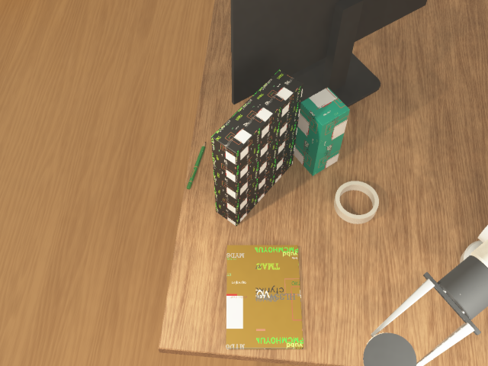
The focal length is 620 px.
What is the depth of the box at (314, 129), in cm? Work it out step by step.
True size ≈ 9.9 cm
Endpoints: (297, 125), (342, 137)
Size in pixels = sqrt((342 - 297)^2 + (137 - 125)^2) = 47 px
Distance = focal length * true size / size in pixels = 620 * 9.9 / 47 = 130.6 cm
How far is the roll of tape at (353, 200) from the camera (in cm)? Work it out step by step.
True size ≈ 9.2 cm
Endpoints: (336, 195), (377, 209)
Size in pixels = sqrt((377 - 336)^2 + (209 - 195)^2) = 43 px
Distance = focal length * true size / size in pixels = 620 * 9.2 / 43 = 132.7 cm
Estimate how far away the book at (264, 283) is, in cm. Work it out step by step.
True size ≈ 21.6 cm
Endpoints: (264, 245), (264, 348)
Size in pixels = 348 - 245 = 103 px
Distance = focal length * true size / size in pixels = 620 * 21.6 / 103 = 130.0 cm
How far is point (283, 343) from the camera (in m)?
1.193
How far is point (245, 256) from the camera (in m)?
1.287
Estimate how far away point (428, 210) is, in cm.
135.8
